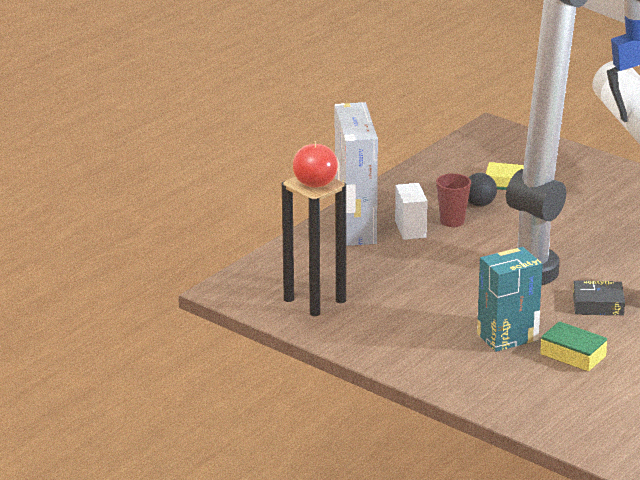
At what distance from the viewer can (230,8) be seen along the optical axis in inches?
277.10

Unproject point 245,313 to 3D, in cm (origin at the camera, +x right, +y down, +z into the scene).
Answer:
(-13.4, 13.2, 368.2)

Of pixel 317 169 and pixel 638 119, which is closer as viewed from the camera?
pixel 317 169

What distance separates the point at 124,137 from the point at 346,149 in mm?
2474

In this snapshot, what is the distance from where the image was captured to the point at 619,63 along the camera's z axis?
383.3 centimetres

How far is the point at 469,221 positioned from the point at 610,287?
0.38 metres

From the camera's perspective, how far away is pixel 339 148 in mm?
3889

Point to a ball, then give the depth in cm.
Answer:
[482,189], 398.5 cm

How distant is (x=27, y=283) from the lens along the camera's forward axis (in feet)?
17.80

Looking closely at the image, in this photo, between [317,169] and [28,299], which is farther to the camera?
[28,299]

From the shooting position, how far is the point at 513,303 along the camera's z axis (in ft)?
11.59

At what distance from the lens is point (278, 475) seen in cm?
467.1

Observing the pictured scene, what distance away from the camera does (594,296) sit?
3.67 metres

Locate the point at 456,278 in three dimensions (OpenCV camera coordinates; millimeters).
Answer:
(252, 71, 3786)

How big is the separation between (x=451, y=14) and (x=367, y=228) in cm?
321.0

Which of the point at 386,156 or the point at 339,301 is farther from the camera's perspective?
the point at 386,156

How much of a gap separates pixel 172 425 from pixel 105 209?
1.10 metres

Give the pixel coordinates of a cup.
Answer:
[453, 198]

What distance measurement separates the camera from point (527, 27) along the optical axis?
6882 millimetres
